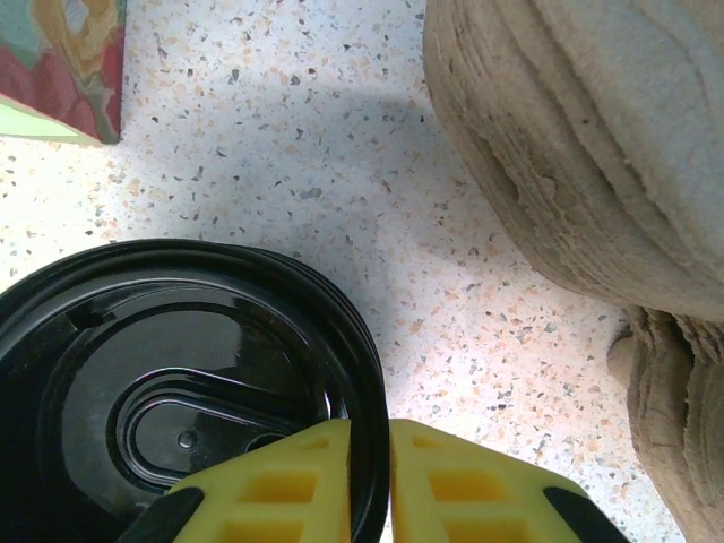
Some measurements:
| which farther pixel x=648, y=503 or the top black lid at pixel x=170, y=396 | Pixel x=648, y=503 |
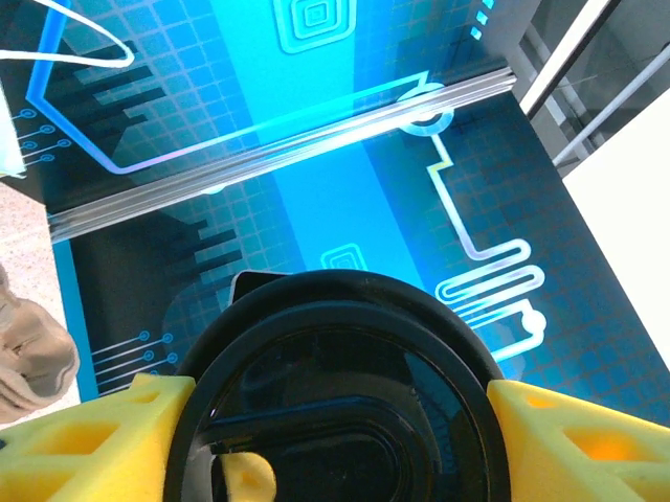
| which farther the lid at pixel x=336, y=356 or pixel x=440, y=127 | Pixel x=440, y=127 |
